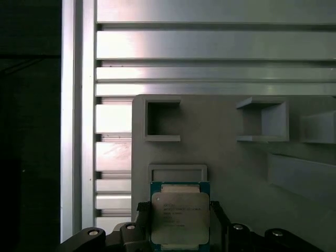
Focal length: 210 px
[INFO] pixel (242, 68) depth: 22.5cm.
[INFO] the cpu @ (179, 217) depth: 14.9cm.
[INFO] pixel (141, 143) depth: 21.5cm.
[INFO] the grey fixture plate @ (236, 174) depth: 21.5cm.
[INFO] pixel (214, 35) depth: 22.5cm.
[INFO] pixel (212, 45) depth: 22.5cm.
